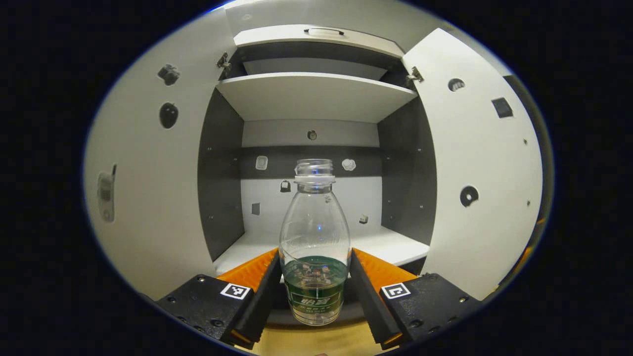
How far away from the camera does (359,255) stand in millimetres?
126

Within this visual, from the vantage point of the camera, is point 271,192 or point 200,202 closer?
point 200,202

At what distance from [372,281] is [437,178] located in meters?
0.311

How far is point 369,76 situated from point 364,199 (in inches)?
20.60

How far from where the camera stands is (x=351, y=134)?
0.538 metres

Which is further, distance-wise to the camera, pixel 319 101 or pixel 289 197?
pixel 289 197

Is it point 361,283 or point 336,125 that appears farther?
point 336,125

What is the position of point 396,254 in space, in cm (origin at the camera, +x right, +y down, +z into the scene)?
(18.5, 19.4, 29.0)

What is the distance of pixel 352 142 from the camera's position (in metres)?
0.538

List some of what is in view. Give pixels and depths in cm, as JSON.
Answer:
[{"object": "open cabinet", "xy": [311, 96], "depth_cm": 36.3}]

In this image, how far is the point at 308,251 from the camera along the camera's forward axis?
108 mm

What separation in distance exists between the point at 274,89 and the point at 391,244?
0.537 metres

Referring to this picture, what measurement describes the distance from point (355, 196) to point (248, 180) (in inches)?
14.30

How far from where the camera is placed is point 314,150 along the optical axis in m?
0.516

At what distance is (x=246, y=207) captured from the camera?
480 mm

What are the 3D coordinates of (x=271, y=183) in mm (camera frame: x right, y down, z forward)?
(-142, 11, 493)

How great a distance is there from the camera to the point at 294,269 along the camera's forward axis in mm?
107

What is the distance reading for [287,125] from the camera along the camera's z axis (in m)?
0.505
